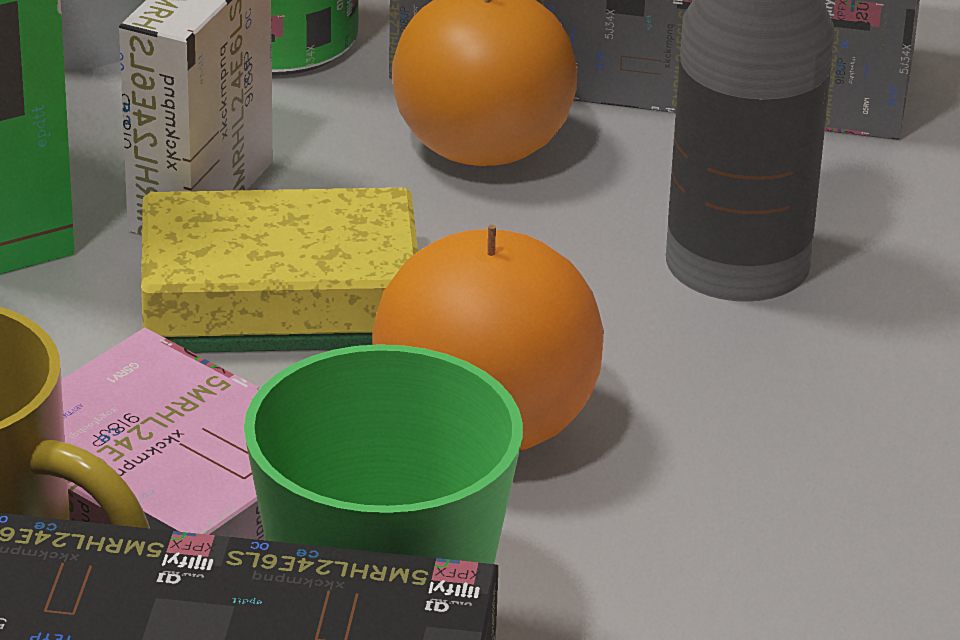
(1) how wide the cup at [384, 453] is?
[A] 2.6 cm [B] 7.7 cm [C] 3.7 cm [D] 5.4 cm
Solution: B
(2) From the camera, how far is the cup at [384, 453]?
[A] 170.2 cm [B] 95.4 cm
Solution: B
